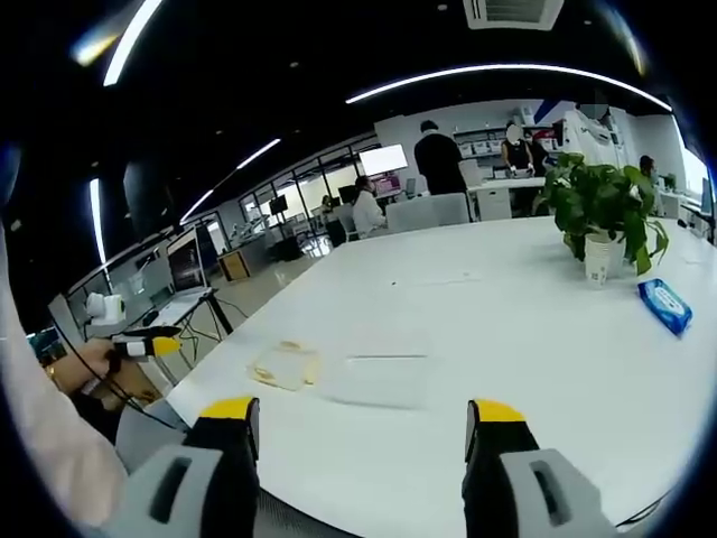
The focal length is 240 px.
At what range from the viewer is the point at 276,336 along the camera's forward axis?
1.968 ft

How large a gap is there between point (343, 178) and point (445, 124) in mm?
2696

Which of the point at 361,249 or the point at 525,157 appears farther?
the point at 525,157

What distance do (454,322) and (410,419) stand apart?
226 mm

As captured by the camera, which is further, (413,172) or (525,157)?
(413,172)

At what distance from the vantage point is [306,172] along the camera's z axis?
16.851ft

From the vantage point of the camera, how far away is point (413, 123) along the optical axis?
396.2cm

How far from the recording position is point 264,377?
450 millimetres

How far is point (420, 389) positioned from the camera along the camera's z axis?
0.324 meters

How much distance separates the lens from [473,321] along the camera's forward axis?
0.421 metres

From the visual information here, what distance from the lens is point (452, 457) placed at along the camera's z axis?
209mm

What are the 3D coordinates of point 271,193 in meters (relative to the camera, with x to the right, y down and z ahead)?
(-2.171, -2.334, 5.156)

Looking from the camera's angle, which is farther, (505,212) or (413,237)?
(505,212)

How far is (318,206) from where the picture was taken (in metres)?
5.417

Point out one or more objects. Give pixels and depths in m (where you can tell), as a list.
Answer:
- white sleeve [52,447]
- container [283,365]: 0.474 m
- lid [374,378]: 0.376 m
- plant [601,212]

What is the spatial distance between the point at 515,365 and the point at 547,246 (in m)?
0.548

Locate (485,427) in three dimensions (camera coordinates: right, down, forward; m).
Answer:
(0.053, 0.059, 0.077)

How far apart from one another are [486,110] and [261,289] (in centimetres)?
537.7
